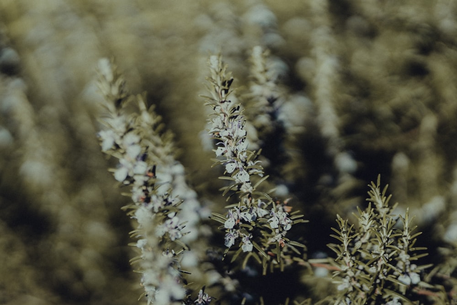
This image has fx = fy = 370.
Q1. Of the spot at (x=198, y=243) and the spot at (x=134, y=151), which sits deeper in the scene?
A1. The spot at (x=198, y=243).

Q2. how far apart the spot at (x=139, y=183) and the leafy sprig near (x=244, y=179)
A2. 6.2 cm.

Q3. Estimate, in the real 3D scene, the distance from the spot at (x=198, y=243) to the spot at (x=134, y=151).
A3. 12.8 cm.

Q4. is the camera less than 12 cm away from the spot at (x=139, y=183)
Reply YES or NO.
A4. NO.

Q5. At what distance from the camera does the leafy sprig near (x=244, y=179) appear?
A5. 21.8 cm.

Q6. How far off is the spot at (x=113, y=136) from whoever took this picture?
A6. 21.5 cm.

